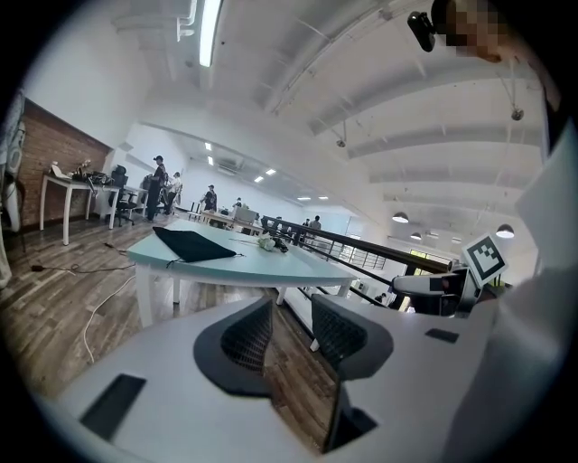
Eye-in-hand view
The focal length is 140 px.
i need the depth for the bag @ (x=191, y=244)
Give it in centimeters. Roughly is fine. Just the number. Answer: 49
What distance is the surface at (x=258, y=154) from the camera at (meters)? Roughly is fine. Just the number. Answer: 2.72
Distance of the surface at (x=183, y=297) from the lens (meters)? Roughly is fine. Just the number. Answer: 1.02
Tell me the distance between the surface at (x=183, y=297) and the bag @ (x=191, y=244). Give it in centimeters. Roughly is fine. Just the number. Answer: 99
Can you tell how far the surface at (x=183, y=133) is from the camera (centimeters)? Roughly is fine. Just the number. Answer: 196
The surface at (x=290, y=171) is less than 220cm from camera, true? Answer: No
